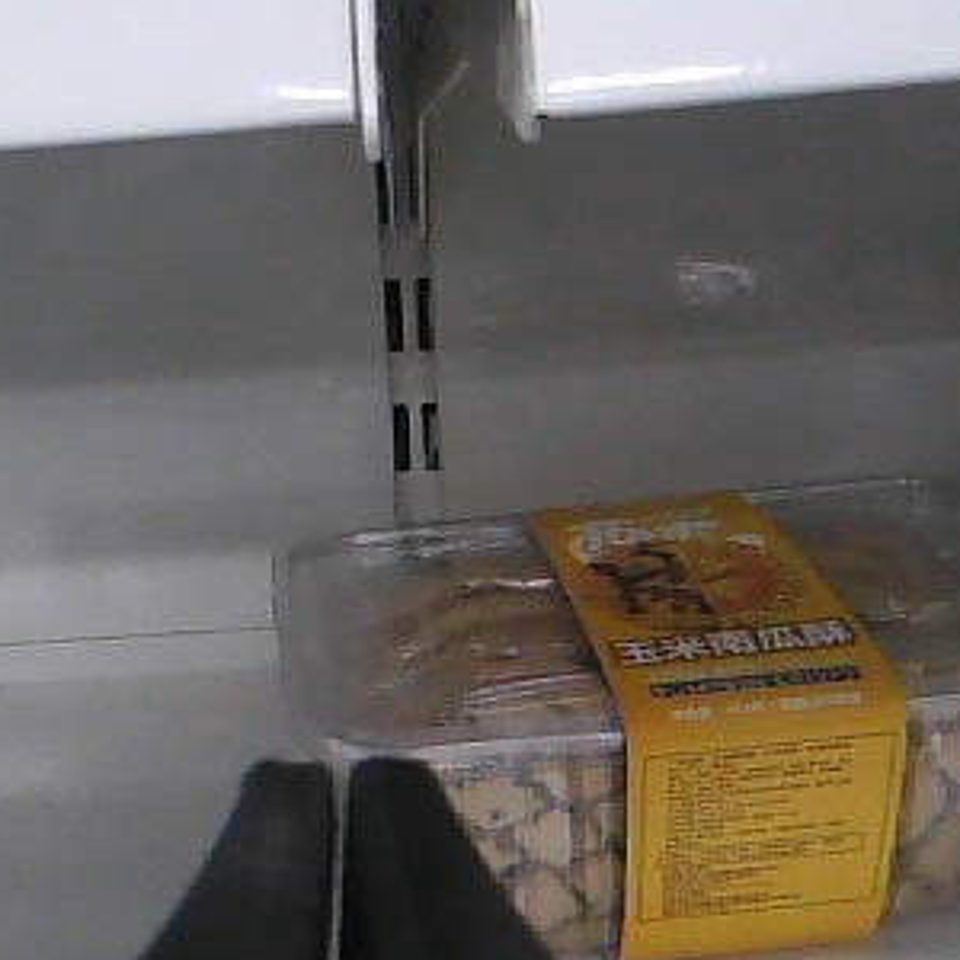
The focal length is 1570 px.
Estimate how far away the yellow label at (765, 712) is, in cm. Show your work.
Actual span ≈ 8.0 cm
Endpoints: (627, 740), (900, 685)
Apparent span = sqrt((900 - 627)^2 + (740 - 685)^2) = 278 px
Depth = focal length * actual span / apparent span = 1570 * 8.0 / 278 = 45.2 cm
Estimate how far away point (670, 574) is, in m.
0.502
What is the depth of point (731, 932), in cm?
45.9
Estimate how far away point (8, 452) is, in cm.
63.1
